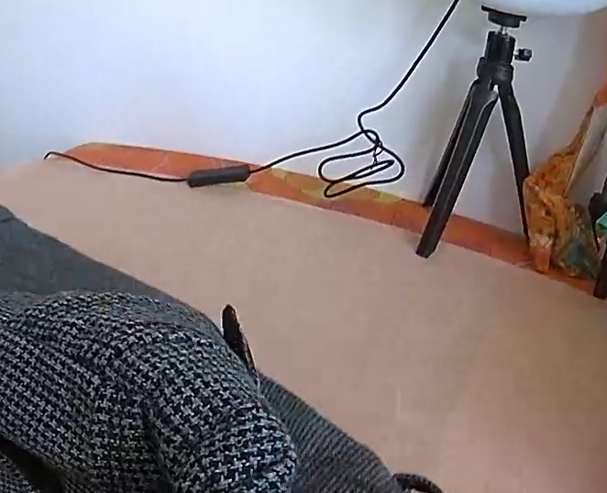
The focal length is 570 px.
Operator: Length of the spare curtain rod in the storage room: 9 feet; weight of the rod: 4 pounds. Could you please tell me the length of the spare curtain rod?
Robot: 9 feet
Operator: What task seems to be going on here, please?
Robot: Possibly handling clothing or fabric
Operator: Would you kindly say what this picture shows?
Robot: The picture shows patterned dark fabric on a tan surface, with a black tripod and a looped black cable near a pale wall.
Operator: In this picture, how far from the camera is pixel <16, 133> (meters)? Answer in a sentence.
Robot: It's 0.874 m away.
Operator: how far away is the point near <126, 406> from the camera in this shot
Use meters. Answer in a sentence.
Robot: It's roughly 0.106 m from the lens.
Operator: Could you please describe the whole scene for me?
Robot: A black and white patterned fabric item lies in the lower left, on or beside dark grey fabric, over a pale tan surface with an orange patterned strip along its far edge. A black tripod stands near the wall at the back, with a black cable and an inline switch lying to its left. An orange patterned bag or wrapper sits at the right edge.
